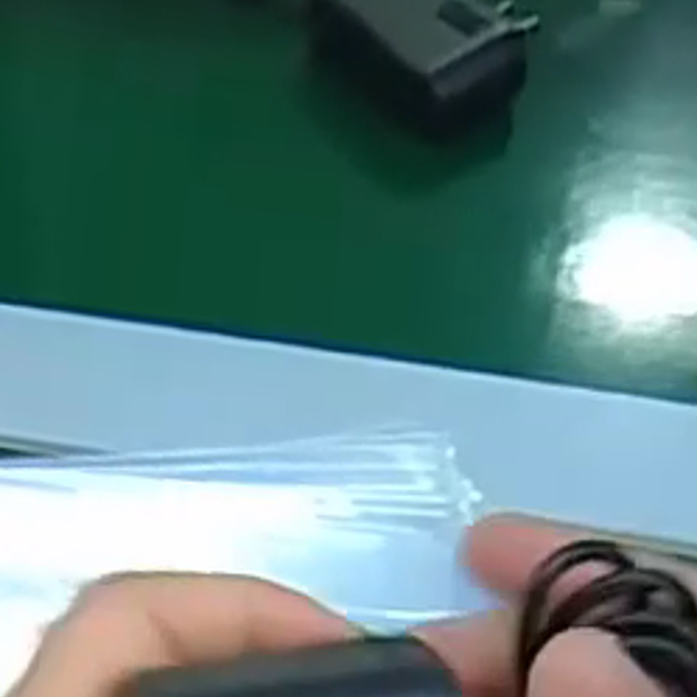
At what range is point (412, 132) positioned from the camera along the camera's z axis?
545mm

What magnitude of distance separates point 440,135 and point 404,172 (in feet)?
0.06

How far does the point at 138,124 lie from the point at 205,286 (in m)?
0.10

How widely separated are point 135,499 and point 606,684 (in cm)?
21.0

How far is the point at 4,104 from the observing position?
0.84m

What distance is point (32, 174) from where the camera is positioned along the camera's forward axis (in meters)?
0.87

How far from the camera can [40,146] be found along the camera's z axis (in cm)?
86.2

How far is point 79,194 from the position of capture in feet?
2.86

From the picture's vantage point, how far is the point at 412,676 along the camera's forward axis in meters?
0.20

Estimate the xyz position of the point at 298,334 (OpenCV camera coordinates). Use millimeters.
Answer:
(-29, -7, 896)

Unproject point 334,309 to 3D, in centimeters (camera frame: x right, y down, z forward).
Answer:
(-0.8, -2.1, 89.5)

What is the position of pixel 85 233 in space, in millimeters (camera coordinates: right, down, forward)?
(-145, -63, 875)

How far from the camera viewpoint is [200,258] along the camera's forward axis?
34.64 inches

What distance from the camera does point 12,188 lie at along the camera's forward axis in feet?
2.85

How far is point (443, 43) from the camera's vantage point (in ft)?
1.78
